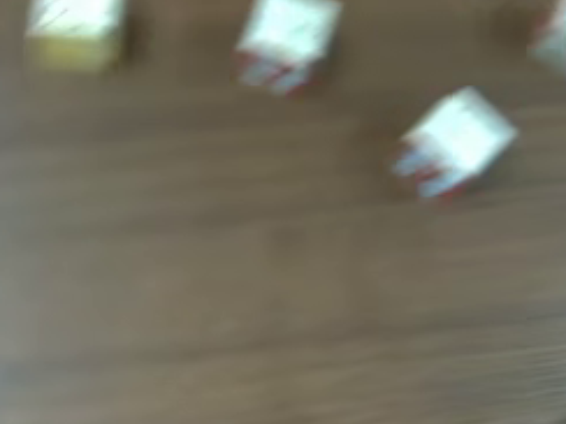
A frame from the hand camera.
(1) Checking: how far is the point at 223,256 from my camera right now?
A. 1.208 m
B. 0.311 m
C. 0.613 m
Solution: B. 0.311 m
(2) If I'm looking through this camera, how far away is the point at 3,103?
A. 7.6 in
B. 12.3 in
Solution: B. 12.3 in
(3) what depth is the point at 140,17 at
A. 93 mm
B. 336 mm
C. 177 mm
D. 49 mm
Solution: B. 336 mm
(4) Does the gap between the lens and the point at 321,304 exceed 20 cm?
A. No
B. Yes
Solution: B. Yes
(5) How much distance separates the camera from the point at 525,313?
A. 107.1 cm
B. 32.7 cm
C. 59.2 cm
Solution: B. 32.7 cm
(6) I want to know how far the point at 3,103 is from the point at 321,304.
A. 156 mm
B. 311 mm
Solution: A. 156 mm
